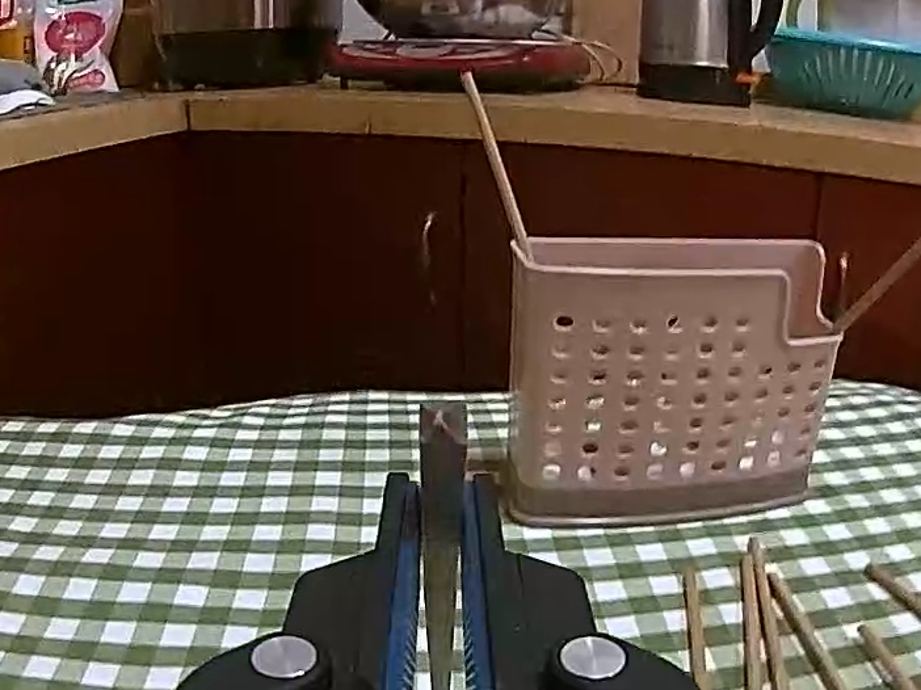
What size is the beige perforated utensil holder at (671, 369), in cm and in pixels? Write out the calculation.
Physical span ~ 15.6 cm
Edge pixels: (673, 518), (674, 240)
Span in pixels = sqrt((674 - 673)**2 + (518 - 240)**2) = 278 px
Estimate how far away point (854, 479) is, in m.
0.47
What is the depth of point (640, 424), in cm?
41.1
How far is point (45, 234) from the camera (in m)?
0.75
